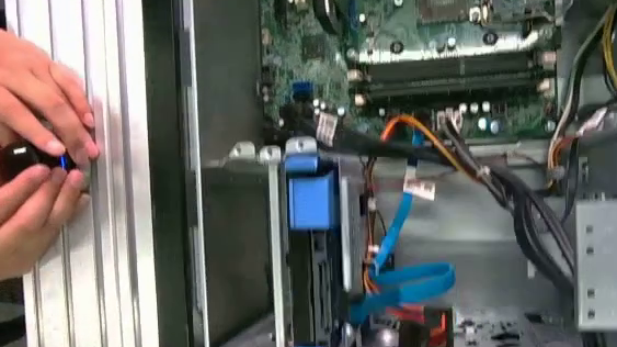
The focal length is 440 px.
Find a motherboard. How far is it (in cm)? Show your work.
Position in the image: (427, 28)
Edges: (261, 39), (558, 39)
Size in the image = 558 - 261 = 297 px
True size ≈ 24.7 cm
Depth = focal length * true size / size in the image = 440 * 24.7 / 297 = 36.6 cm
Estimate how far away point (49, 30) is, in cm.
45.4
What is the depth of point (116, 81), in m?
0.439
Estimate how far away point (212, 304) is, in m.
0.275
